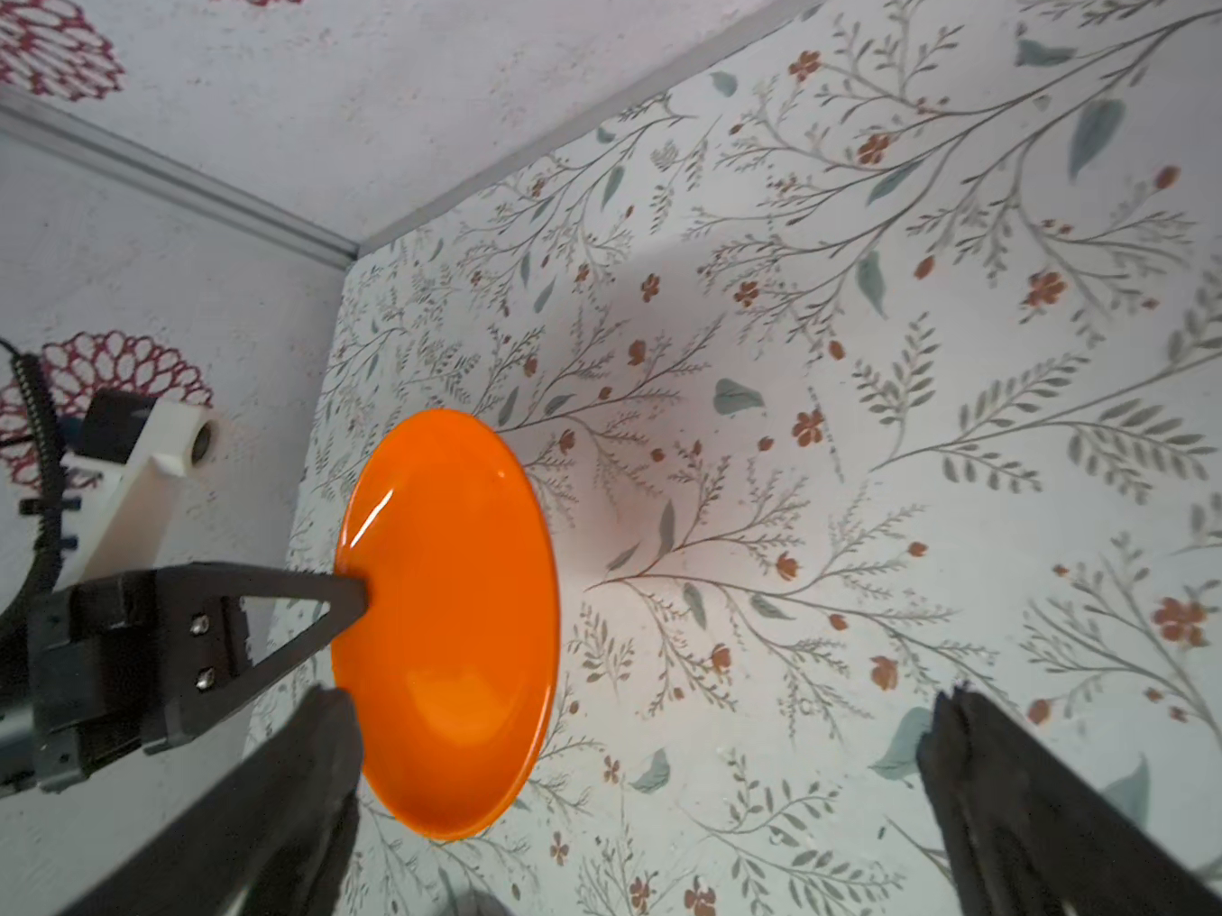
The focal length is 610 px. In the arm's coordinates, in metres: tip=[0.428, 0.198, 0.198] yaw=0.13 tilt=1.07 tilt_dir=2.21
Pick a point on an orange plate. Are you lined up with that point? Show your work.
Orange plate: at (448, 658)
Spot straight below the gripper: (977, 685)
Offset right in the image ≈ -0.180 m
Offset up in the image ≈ 0.010 m
Image right, in the arm's axes = (cos(yaw), sin(yaw)) = (cos(0.13), sin(0.13)) = (0.992, 0.130)
Image up, in the arm's axes = (-sin(yaw), cos(yaw)) = (-0.130, 0.992)
Move = offset right × image right + offset up × image up = -0.180 × (0.992, 0.130) + 0.010 × (-0.130, 0.992) = (-0.180, -0.013) m
Target = tip + move = (0.428, 0.198) + (-0.180, -0.013) = (0.248, 0.185) m
Distance to move = √((-0.180)² + (-0.013)²) = 0.180 m
Lined up (within 0.02 m)? 0.180 ≥ 0.02, so no
